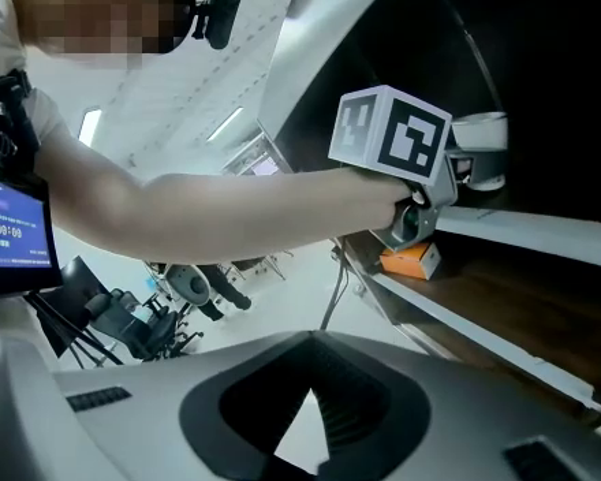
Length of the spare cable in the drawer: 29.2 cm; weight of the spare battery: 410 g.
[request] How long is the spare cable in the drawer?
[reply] 29.2 cm
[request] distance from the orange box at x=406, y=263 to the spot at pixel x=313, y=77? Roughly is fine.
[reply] 51 cm
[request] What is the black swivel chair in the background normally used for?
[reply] Sitting at a desk
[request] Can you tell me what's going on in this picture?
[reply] A person's outstretched arm, with a device bearing a black-and-white marker cube at the hand, reaches toward a shelf in a bright room with office chairs in the background.
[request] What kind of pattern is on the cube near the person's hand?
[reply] A black-and-white square marker pattern
